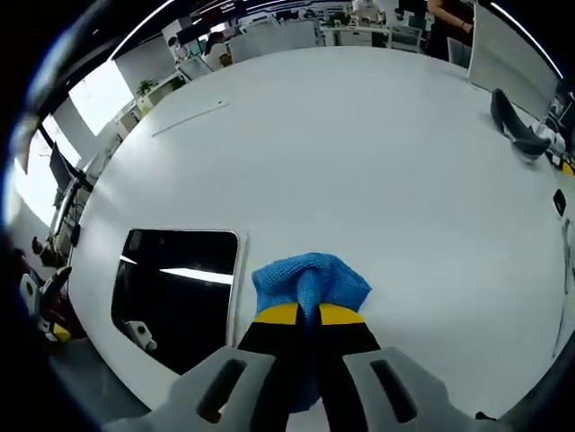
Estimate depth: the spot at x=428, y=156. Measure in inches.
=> About 7.4 in.
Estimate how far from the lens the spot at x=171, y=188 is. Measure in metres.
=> About 0.242 m.
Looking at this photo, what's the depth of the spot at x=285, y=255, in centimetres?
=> About 15.9 cm.
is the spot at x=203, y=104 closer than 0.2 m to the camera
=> Nope.
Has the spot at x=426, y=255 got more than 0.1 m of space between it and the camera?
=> Yep.
